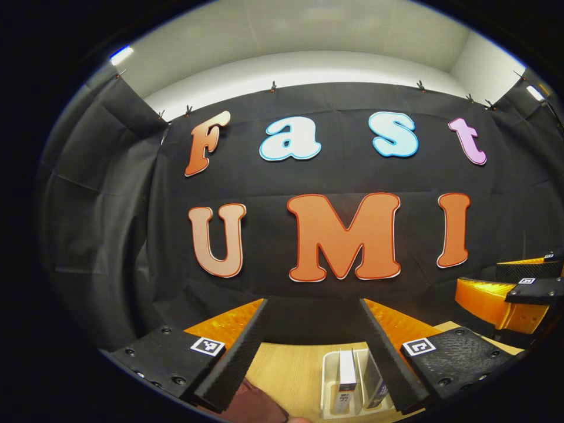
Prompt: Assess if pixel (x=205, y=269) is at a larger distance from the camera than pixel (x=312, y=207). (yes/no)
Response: yes

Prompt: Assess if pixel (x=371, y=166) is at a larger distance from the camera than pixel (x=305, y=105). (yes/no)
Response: no

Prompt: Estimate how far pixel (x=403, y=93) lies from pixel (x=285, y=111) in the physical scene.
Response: approx. 541 mm

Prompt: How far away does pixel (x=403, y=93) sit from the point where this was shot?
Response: approx. 545 mm

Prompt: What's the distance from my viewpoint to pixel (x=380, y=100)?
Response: approx. 575 mm

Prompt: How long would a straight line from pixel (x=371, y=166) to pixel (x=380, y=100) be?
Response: approx. 370 mm

